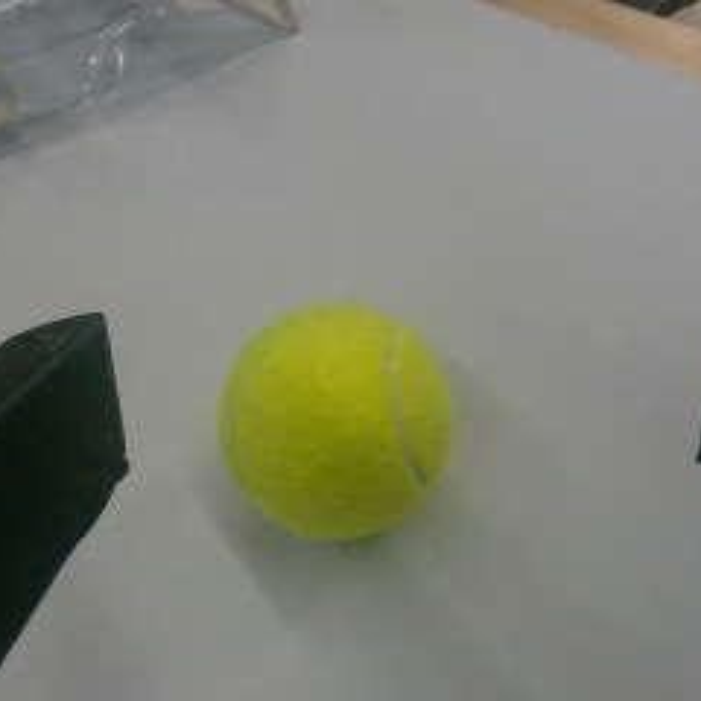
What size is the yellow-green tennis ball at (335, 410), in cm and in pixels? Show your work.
True size ~ 6.2 cm
Opposite edges: (335, 305), (335, 538)
Apparent size = 538 - 305 = 233 px
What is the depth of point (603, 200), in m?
0.292
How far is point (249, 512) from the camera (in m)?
0.204
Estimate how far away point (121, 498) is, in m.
0.210
